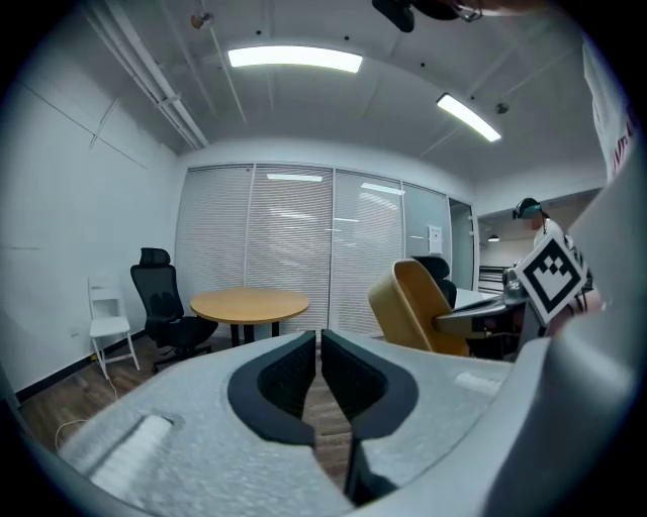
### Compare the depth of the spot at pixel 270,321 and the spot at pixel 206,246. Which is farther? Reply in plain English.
As for the spot at pixel 270,321 and the spot at pixel 206,246, the farther away is the spot at pixel 206,246.

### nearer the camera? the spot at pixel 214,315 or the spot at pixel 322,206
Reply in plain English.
When the spot at pixel 214,315 and the spot at pixel 322,206 are compared by distance to the camera, the closer is the spot at pixel 214,315.

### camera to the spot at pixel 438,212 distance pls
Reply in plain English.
The depth of the spot at pixel 438,212 is 2.30 meters.

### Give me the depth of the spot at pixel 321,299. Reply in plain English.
The distance from the camera to the spot at pixel 321,299 is 1.95 meters.

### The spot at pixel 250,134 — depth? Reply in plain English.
The z-distance from the camera to the spot at pixel 250,134 is 1.81 meters.

